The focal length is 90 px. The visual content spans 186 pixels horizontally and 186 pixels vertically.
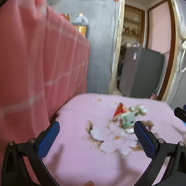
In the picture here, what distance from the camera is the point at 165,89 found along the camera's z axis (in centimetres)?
78.8

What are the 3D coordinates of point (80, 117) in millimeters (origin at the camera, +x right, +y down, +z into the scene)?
(-30, 60, 208)

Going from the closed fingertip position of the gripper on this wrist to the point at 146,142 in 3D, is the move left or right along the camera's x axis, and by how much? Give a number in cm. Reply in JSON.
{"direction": "right", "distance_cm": 4.9}

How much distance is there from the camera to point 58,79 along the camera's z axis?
19.5cm

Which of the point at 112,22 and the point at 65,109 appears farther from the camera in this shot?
the point at 112,22

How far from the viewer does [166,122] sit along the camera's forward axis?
0.197 metres

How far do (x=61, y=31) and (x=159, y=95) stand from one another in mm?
1195

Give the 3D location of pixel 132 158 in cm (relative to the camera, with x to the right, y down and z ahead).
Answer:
(7.2, 11.8, 11.5)

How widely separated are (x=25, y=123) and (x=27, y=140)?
2.8 cm

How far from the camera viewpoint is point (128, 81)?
1245mm

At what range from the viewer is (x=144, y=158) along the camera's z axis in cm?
10.8

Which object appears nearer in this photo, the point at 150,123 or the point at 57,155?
the point at 57,155

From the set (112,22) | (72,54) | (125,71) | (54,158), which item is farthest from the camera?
(125,71)

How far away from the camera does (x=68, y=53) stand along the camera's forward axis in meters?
0.205

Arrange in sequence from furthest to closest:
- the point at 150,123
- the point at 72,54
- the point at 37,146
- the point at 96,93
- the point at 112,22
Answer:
the point at 96,93
the point at 112,22
the point at 72,54
the point at 150,123
the point at 37,146

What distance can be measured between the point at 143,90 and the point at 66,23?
1312 mm

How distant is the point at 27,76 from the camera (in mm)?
71

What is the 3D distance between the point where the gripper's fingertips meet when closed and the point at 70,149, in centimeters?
7.7

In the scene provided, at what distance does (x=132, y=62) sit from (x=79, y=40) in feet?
3.536

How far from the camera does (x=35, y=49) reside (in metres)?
0.071

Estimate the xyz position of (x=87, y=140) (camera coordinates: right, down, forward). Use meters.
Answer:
(-0.011, 0.092, 0.154)

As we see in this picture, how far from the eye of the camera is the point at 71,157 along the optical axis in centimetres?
11.7

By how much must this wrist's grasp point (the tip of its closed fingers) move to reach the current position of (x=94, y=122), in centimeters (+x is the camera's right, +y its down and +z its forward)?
(-0.1, 2.8, 6.6)

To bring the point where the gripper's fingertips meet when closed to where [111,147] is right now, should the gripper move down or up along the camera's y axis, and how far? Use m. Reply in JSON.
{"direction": "down", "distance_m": 0.063}

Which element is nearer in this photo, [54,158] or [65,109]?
[54,158]

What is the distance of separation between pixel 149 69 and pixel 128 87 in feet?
1.403

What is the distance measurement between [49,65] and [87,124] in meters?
0.145
